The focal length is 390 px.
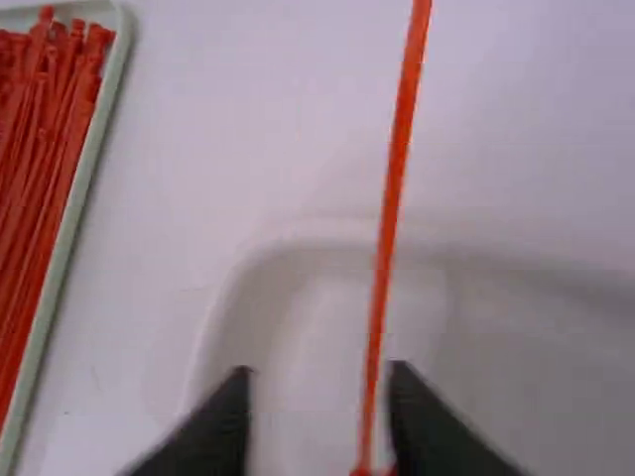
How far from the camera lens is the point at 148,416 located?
22.0cm

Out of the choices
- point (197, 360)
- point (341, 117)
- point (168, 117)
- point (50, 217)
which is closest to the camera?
point (197, 360)

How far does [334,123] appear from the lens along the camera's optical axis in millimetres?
199

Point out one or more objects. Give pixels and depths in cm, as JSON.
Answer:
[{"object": "tray", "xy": [74, 188], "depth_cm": 25.8}]

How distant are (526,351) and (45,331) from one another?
28.4 cm

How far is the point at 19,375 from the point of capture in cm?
24.8

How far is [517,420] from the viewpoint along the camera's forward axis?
0.14m

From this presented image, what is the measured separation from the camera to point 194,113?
24.0cm

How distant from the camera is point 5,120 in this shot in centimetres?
30.8

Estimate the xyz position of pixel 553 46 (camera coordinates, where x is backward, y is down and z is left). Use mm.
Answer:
(-163, -83, -99)

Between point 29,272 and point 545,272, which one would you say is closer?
point 545,272

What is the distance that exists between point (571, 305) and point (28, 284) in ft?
1.06

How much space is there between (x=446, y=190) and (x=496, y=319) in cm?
5.8

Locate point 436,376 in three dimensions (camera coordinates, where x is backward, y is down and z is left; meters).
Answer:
(-0.160, 0.055, -0.048)

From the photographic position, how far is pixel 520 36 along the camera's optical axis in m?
0.17

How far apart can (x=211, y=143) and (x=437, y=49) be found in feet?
0.44

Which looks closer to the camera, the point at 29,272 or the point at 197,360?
the point at 197,360

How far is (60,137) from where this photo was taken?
27.8cm
